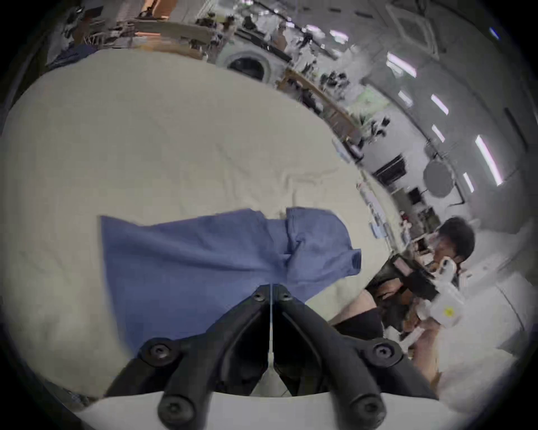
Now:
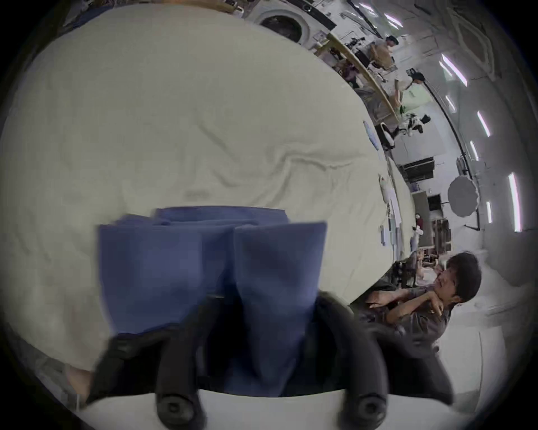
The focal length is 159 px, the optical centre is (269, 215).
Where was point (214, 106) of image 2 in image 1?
[236, 146]
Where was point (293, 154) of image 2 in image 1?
[293, 176]
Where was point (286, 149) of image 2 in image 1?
[288, 173]
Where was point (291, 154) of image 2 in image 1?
[292, 176]
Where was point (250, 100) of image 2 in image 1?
[255, 139]
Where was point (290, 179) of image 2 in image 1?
[296, 193]
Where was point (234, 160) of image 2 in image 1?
[262, 183]
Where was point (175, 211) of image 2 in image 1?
[238, 217]
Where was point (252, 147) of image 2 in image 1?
[269, 174]
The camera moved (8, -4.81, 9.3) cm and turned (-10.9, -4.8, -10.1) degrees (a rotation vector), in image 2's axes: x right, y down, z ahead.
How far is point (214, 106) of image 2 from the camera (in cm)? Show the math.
Same point in image 1: (236, 146)
Lens distortion: too large to triangulate
Depth by eye ≈ 22.1 cm
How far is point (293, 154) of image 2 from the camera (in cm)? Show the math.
Same point in image 1: (293, 176)
Lens distortion: small
Corrected for the turn = (293, 176) rotated by (10.9, 4.8, 10.1) degrees = (319, 148)
Shift in x = 319 − 293 = 26 px
Pixels from centre = 319 − 269 = 50 px
Depth = (focal length × move right − pixels from centre × move ahead) / shift = (159 × 8 − 50 × 9.3) / 26 = (1272 − 465) / 26 = 807 / 26 = 31.0 cm
